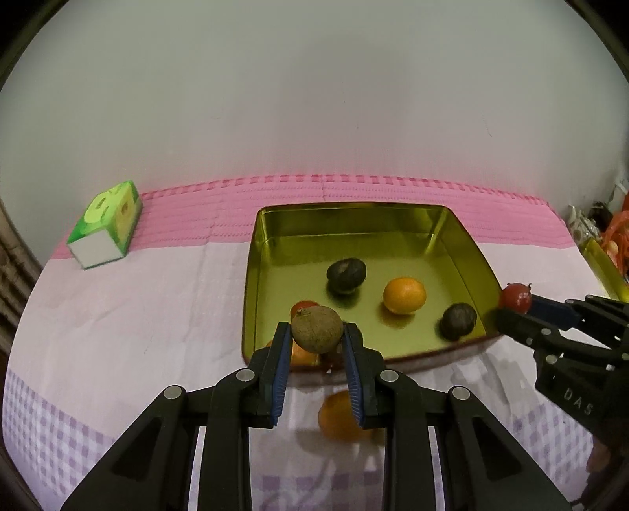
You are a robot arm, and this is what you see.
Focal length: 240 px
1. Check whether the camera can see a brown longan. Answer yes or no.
Yes.
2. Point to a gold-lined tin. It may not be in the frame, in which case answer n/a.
column 464, row 252
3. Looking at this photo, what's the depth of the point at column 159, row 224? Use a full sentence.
The distance between the lens and the point at column 159, row 224 is 12.6 in.
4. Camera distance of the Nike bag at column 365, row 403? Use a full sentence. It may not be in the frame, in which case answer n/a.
n/a
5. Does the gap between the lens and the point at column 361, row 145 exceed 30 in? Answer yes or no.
No.
